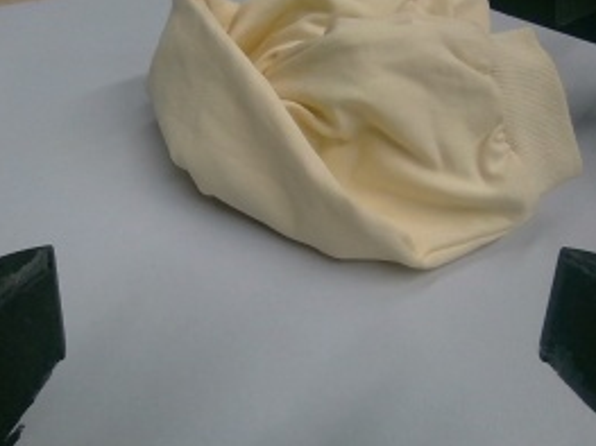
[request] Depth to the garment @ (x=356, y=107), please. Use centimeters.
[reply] 21.2 cm
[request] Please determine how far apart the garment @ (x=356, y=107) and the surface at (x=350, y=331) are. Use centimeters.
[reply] 9.3 cm
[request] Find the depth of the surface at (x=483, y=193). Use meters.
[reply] 0.232 m
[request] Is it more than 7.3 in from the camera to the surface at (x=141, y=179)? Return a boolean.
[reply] True
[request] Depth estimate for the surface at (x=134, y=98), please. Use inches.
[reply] 11.6 in
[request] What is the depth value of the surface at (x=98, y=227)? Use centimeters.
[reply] 21.0 cm
